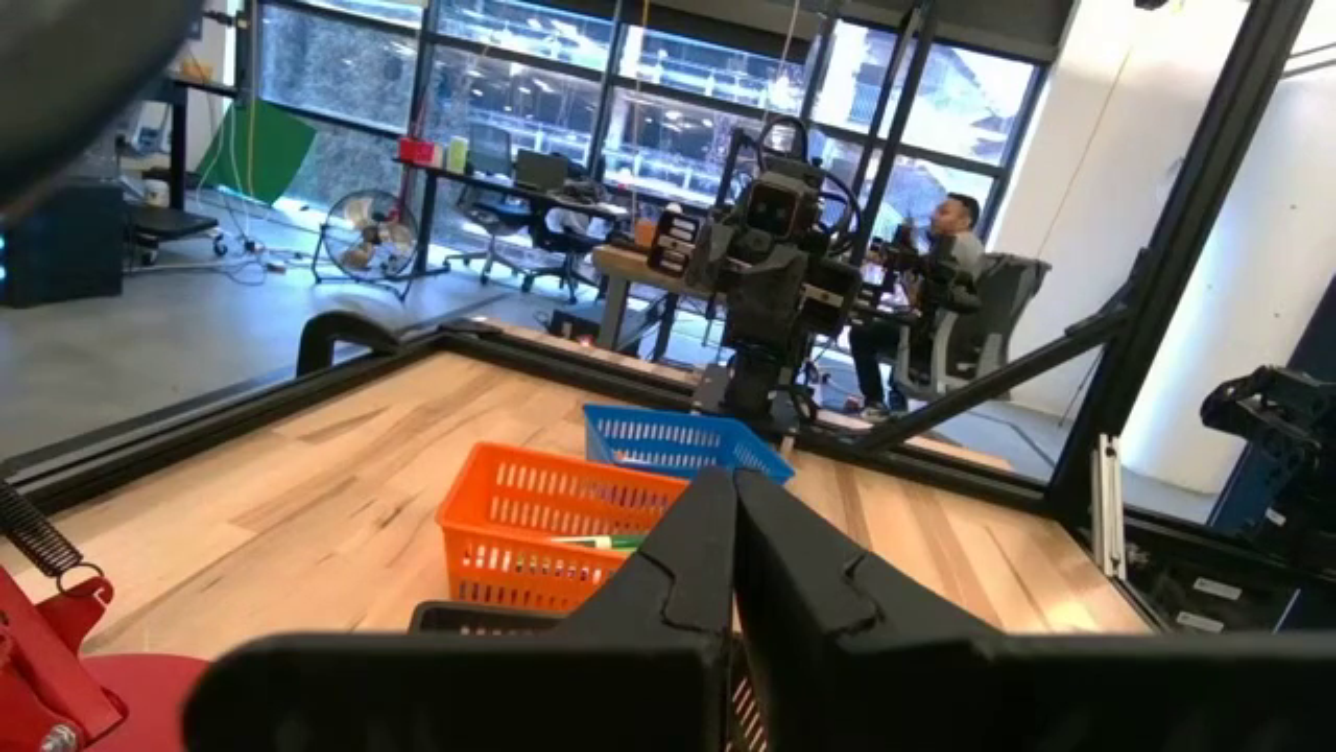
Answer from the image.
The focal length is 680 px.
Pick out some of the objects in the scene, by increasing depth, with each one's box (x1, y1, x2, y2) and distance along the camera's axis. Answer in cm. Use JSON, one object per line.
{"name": "wooden desk", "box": [56, 353, 1146, 658], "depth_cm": 42.4}
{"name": "orange plastic basket", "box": [436, 443, 687, 612], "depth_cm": 46.0}
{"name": "blue plastic basket", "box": [584, 405, 793, 485], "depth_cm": 60.5}
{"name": "black computer monitor", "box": [516, 148, 568, 192], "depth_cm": 378.6}
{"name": "red box", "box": [399, 138, 436, 165], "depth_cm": 397.7}
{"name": "gray office chair", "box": [457, 123, 530, 284], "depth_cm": 407.0}
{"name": "black computer monitor", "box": [468, 123, 511, 175], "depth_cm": 407.0}
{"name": "green panel", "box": [200, 100, 315, 205], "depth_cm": 417.1}

